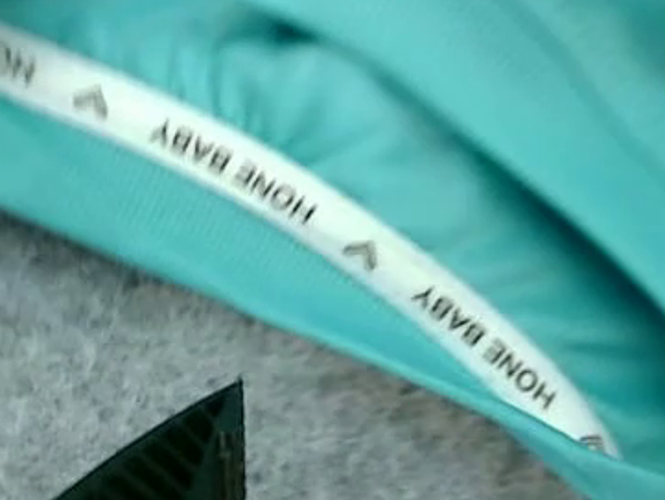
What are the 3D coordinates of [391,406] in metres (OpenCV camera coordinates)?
(0.011, 0.028, 0.152)

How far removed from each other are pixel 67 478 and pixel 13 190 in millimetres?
59

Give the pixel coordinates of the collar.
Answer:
(255, 183)

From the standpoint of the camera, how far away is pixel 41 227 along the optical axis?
140 millimetres

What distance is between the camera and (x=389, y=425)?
0.153m

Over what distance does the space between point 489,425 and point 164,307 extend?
63mm

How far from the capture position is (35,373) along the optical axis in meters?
0.146

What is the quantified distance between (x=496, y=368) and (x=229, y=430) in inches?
1.65

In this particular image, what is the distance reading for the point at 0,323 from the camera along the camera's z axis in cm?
14.3

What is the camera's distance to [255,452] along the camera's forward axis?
15.4 centimetres

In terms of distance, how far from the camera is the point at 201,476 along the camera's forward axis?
10.9cm

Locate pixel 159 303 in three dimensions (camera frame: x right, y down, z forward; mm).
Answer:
(-30, 9, 144)

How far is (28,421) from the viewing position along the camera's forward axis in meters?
0.149

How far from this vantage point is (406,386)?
0.498 ft

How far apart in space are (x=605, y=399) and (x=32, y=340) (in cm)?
9.7
